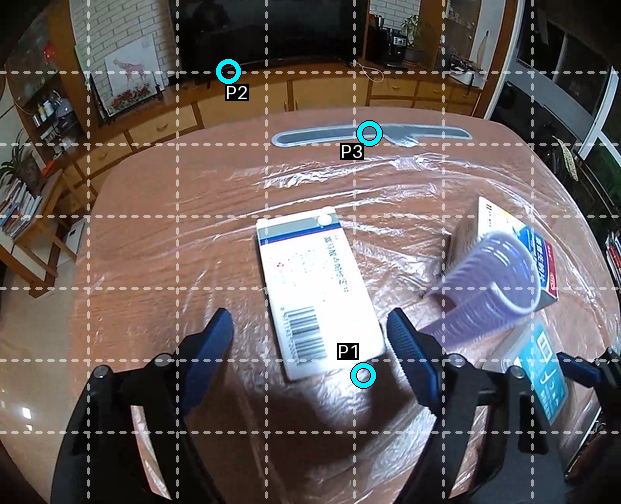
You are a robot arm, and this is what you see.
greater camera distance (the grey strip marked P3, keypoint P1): The grey strip marked P3.
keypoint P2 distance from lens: 1107 mm.
